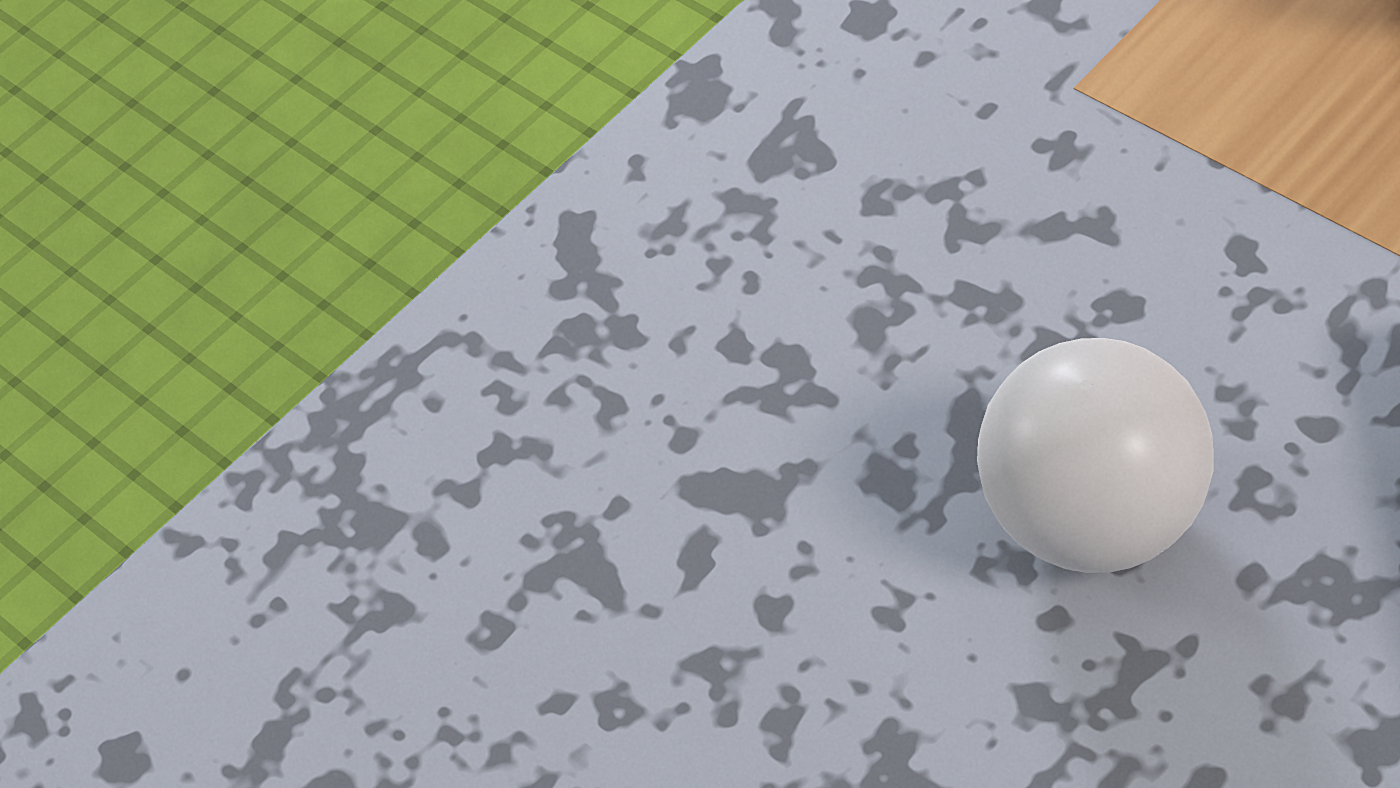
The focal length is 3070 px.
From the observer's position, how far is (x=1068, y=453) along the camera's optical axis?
502 mm

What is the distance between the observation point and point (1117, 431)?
1.644 feet

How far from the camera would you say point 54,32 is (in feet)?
6.61

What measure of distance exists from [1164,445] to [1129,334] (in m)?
0.06

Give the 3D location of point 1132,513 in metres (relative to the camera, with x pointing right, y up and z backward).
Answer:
(0.071, -0.020, -0.503)

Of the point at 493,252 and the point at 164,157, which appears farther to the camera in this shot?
the point at 164,157

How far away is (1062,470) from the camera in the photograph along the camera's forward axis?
50.2 cm

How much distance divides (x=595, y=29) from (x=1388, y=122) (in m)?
1.38

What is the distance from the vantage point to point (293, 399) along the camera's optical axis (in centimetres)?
179.1

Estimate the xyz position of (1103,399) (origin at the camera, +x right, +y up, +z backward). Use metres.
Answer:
(0.066, -0.001, -0.503)

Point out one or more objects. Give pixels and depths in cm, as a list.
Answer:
- ball (1095, 455): 50.1 cm

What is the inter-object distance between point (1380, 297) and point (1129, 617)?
0.265ft

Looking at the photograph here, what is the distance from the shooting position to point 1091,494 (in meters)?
0.50

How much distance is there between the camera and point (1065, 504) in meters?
0.50

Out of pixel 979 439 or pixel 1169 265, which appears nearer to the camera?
pixel 979 439

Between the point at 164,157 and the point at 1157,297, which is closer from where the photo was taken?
the point at 1157,297

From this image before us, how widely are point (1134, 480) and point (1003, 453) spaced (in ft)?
0.07

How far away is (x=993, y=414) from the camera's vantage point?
1.690 ft
